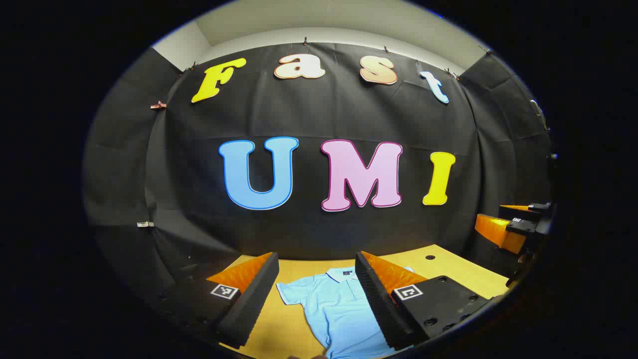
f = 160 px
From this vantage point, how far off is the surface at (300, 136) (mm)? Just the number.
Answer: 596
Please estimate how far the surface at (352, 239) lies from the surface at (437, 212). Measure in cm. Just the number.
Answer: 48.2
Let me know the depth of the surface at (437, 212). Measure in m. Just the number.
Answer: 0.670
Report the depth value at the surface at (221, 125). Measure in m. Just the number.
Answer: 0.556
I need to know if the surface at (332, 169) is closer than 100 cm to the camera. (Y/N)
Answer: Y.
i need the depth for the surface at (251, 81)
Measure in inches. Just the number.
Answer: 21.7
